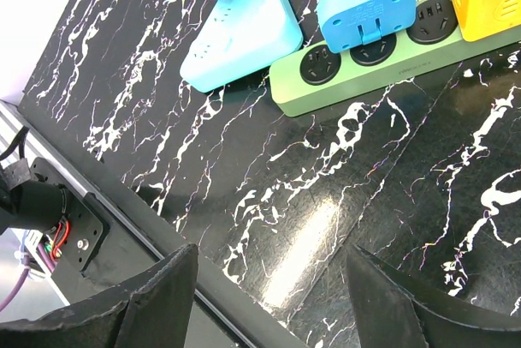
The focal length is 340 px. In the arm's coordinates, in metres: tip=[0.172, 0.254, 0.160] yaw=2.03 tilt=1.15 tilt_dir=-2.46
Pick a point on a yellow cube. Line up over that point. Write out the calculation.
Yellow cube: at (481, 17)
Going straight down, the gripper lands at: (352, 268)
Gap right in the image ~ 0.108 m
Gap up in the image ~ 0.152 m
Image right, in the arm's axes = (cos(yaw), sin(yaw)) = (cos(2.03), sin(2.03)) = (-0.443, 0.896)
Image up, in the arm's axes = (-sin(yaw), cos(yaw)) = (-0.896, -0.443)
Move = gap right * image right + gap up * image up = 0.108 * (-0.443, 0.896) + 0.152 * (-0.896, -0.443) = (-0.184, 0.029) m
Target = tip + move = (0.172, 0.254) + (-0.184, 0.029) = (-0.012, 0.283) m
Length of the move = sqrt((-0.184)**2 + 0.029**2) = 0.186 m
Lined up already (within 0.02 m)? 0.186 >= 0.02, so no
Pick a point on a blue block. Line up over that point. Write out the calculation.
Blue block: at (352, 23)
Going straight down, the gripper lands at: (352, 268)
Gap right in the image ~ 0.030 m
Gap up in the image ~ 0.164 m
Image right, in the arm's axes = (cos(yaw), sin(yaw)) = (cos(2.03), sin(2.03)) = (-0.443, 0.896)
Image up, in the arm's axes = (-sin(yaw), cos(yaw)) = (-0.896, -0.443)
Move = gap right * image right + gap up * image up = 0.030 * (-0.443, 0.896) + 0.164 * (-0.896, -0.443) = (-0.160, -0.046) m
Target = tip + move = (0.172, 0.254) + (-0.160, -0.046) = (0.012, 0.208) m
Length of the move = sqrt((-0.160)**2 + (-0.046)**2) = 0.166 m
Lined up already (within 0.02 m)? 0.166 >= 0.02, so no
